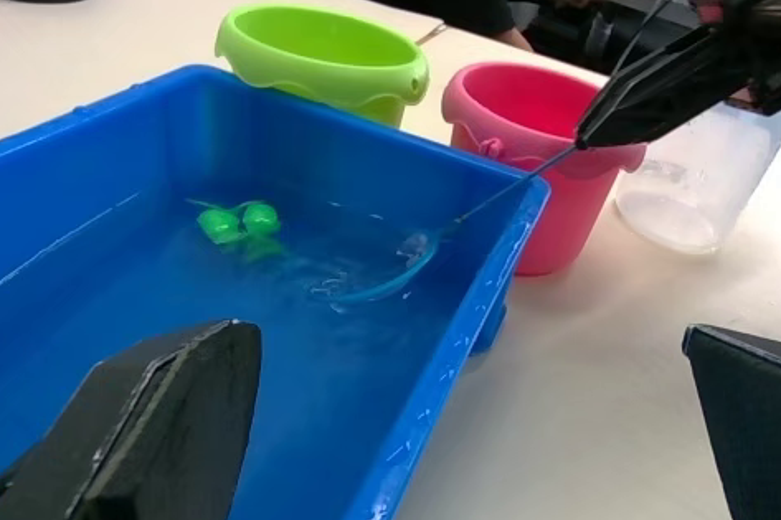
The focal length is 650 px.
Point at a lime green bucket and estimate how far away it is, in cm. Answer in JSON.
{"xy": [380, 80], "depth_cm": 33.6}
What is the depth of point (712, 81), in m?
0.26
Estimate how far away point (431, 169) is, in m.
0.32
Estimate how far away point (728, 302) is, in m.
0.42
